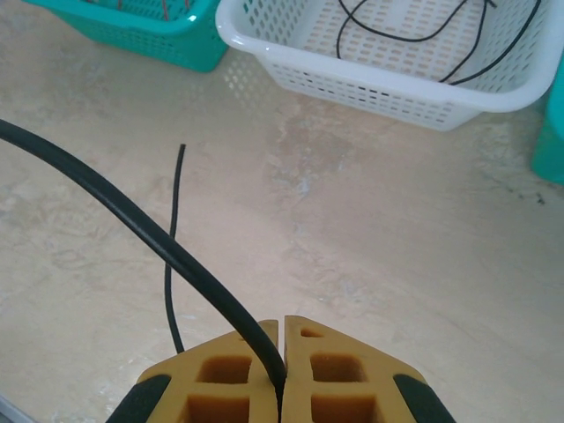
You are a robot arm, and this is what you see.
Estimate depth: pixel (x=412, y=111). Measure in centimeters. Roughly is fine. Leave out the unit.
31
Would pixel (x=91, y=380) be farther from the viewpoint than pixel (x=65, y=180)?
No
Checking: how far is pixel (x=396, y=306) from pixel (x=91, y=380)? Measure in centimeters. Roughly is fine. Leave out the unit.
29
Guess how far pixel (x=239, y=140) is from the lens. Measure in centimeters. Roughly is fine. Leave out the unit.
38
